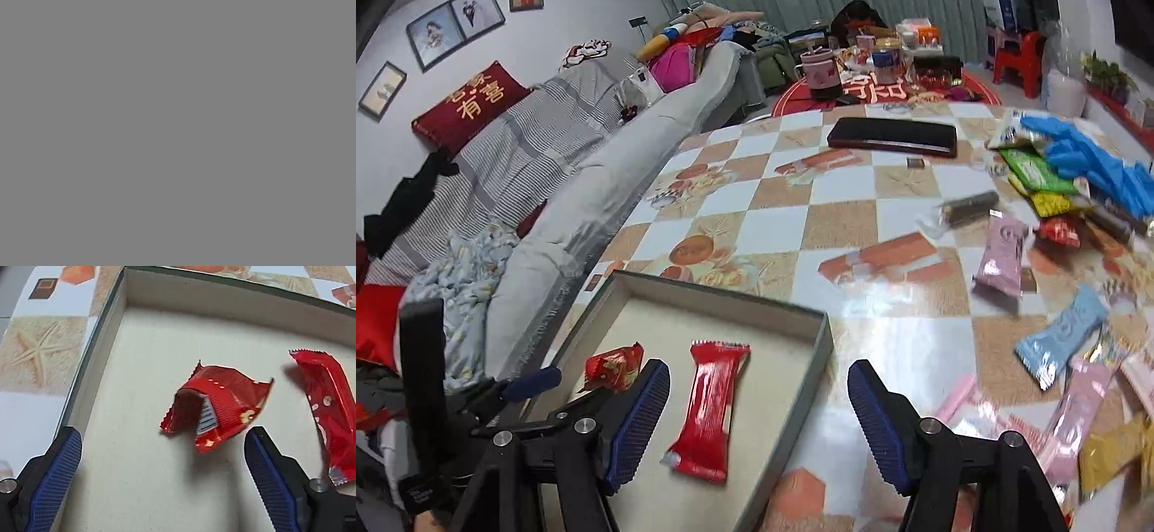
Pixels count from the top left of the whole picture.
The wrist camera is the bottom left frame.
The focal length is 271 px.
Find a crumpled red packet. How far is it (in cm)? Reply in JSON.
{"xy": [215, 406], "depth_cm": 11.1}
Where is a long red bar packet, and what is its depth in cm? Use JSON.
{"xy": [334, 413], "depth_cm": 13.8}
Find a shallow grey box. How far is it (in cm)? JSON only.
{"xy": [257, 289], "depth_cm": 16.8}
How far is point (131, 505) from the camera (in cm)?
12.2
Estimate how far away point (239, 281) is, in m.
0.170
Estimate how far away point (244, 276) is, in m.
0.223
